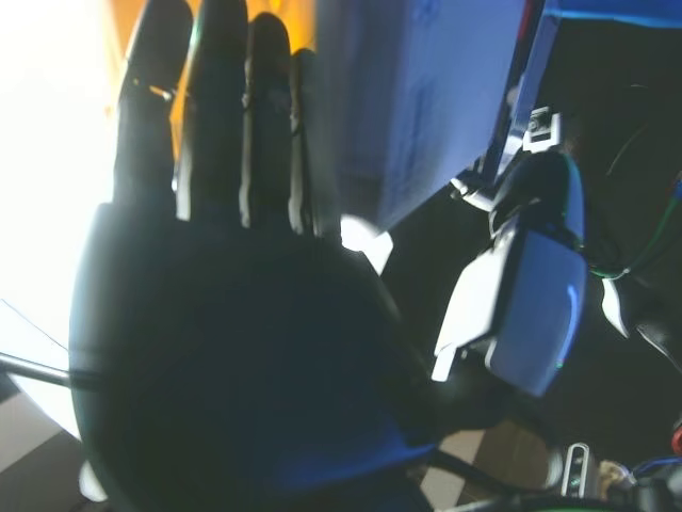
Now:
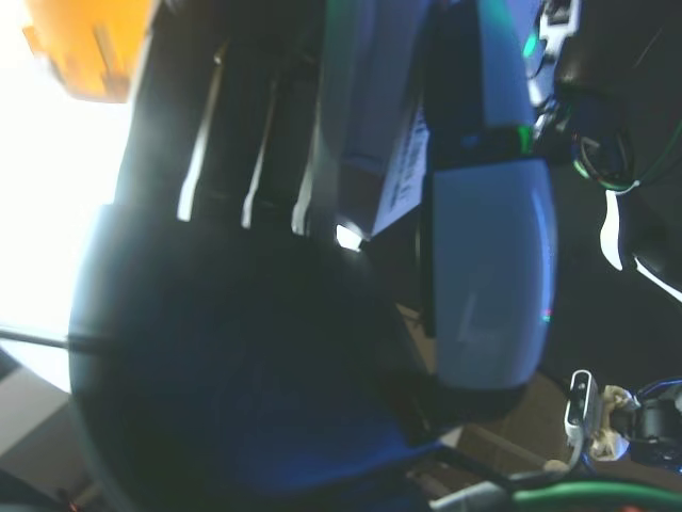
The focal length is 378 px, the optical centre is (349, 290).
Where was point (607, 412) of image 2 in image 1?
[604, 488]
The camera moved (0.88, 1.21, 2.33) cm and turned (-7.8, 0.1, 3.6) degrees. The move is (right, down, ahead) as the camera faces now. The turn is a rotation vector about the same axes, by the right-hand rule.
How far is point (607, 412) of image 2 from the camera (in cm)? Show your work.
In image 1: (604, 488)
Lens distortion: too large to triangulate
Depth by eye ≈ 31.8 cm
